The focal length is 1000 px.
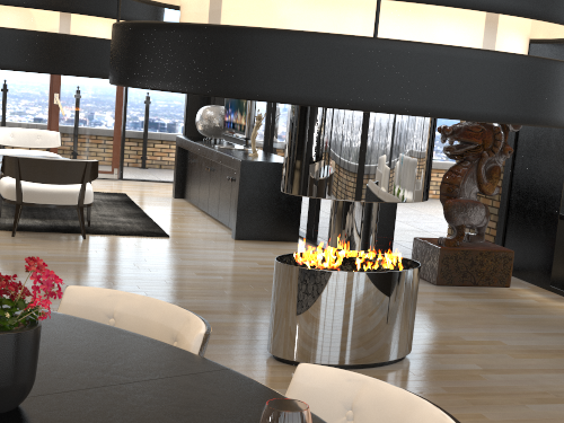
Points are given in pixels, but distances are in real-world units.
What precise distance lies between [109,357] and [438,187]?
6.44m

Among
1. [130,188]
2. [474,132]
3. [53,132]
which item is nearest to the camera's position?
[474,132]

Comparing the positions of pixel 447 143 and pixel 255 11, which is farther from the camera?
pixel 447 143

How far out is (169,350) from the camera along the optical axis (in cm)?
245

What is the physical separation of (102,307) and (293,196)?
647 cm

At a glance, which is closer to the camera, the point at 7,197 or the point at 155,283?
the point at 155,283

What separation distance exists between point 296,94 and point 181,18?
0.26 m

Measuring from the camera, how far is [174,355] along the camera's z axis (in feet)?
7.88

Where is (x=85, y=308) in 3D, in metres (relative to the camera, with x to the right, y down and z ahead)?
(-0.57, 0.28, 2.90)

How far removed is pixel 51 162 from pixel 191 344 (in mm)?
6038

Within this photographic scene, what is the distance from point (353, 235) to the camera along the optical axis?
5.27 metres

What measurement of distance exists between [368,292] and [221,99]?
27.5 feet

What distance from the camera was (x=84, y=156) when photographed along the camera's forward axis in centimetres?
1323

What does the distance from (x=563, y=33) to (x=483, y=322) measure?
18.4 feet

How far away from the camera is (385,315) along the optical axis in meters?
5.23

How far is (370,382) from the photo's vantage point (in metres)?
2.21

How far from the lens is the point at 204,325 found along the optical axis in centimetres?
260

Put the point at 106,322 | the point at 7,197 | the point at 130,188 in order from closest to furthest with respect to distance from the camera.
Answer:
the point at 106,322 → the point at 7,197 → the point at 130,188

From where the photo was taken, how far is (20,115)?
581 inches

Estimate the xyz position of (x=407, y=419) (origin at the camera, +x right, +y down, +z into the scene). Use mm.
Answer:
(266, 439, 2077)

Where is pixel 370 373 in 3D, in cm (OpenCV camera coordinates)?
(46, 85, 515)

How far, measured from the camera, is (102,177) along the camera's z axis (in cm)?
1331

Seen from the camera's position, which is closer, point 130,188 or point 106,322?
point 106,322
